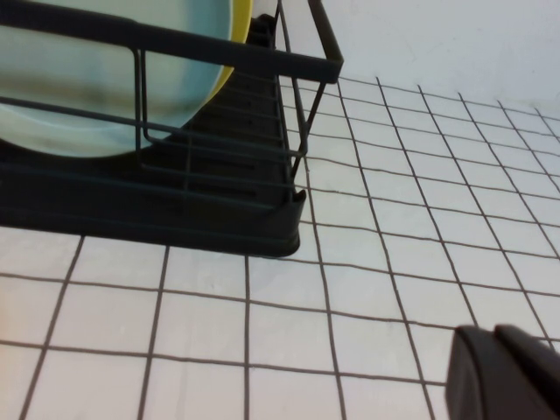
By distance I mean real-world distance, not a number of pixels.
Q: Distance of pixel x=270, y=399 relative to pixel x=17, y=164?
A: About 17.5 cm apart.
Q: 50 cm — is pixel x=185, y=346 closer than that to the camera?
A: Yep
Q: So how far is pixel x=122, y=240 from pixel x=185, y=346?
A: About 7.2 cm, straight-line.
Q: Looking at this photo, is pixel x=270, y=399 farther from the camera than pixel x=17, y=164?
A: Nope
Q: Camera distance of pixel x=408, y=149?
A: Depth: 44.3 cm.
